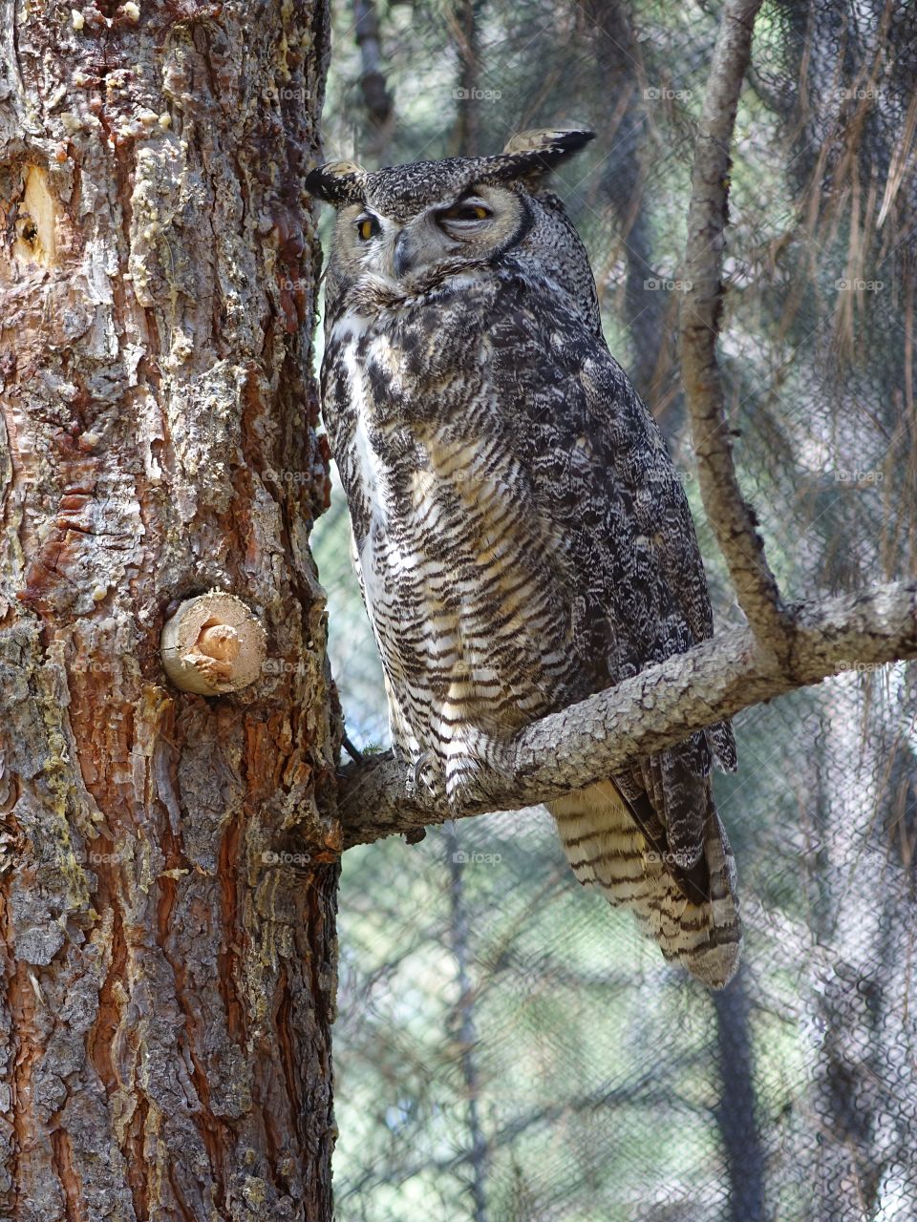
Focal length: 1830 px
Longest visible extent of the owl near [520, 515]?
=> 0.510m.
Measured side to side, is the owl near [520, 515] larger than 0.08m? (yes/no)
=> yes
Depth reading at the owl near [520, 515]?
=> It's roughly 1.046m from the lens.
